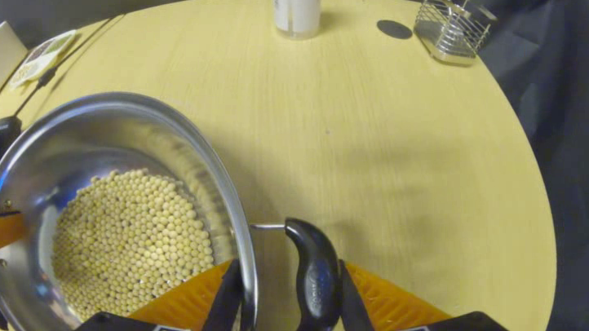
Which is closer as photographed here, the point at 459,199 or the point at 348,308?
the point at 348,308

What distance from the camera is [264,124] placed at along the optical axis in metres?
0.246

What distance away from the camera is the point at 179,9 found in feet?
1.197

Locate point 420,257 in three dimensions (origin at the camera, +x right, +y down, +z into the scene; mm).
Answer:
(105, 87, 188)

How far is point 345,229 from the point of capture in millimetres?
200

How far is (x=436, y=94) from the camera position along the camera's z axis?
0.270 metres

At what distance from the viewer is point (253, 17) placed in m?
0.339

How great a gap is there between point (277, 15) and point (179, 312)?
0.346 m

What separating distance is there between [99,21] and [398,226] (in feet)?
2.257

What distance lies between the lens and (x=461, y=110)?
0.261m

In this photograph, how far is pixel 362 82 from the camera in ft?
0.897

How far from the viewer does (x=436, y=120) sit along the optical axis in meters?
0.252

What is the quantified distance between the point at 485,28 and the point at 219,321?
0.430 metres

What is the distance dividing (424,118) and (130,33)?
0.477 m

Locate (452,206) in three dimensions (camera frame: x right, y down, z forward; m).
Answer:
(0.145, 0.044, 0.208)

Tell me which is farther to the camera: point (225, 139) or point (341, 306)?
point (225, 139)

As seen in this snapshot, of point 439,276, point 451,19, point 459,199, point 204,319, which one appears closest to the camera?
point 204,319

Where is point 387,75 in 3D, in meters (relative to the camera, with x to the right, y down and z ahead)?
(0.111, -0.121, 0.281)

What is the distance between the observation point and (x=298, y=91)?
26.5 centimetres

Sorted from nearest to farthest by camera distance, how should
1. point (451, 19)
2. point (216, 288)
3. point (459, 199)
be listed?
1. point (216, 288)
2. point (459, 199)
3. point (451, 19)

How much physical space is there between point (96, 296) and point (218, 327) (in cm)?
16.2

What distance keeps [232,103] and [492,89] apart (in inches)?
13.96

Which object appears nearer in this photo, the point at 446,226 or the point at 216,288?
the point at 216,288
